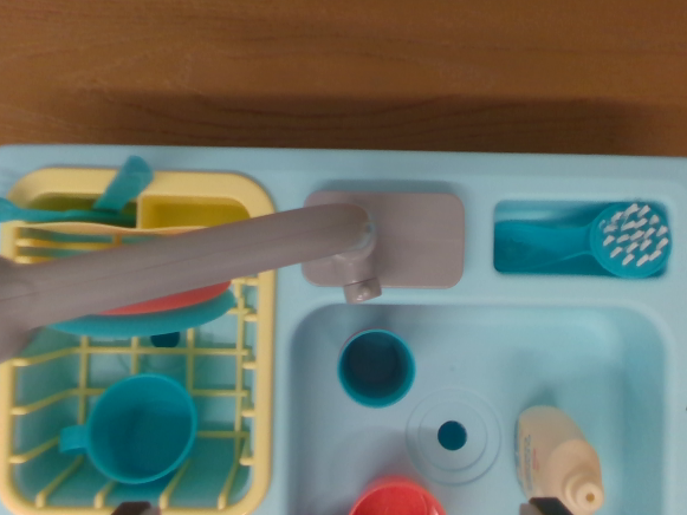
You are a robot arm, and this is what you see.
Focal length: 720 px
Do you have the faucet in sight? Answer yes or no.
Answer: Yes
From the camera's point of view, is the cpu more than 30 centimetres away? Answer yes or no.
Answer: I don't see the cpu anywhere in the frame.
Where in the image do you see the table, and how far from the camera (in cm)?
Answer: column 337, row 50, 49 centimetres
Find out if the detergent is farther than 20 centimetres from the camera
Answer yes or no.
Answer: Yes
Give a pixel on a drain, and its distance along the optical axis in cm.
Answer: column 451, row 434, 44 centimetres
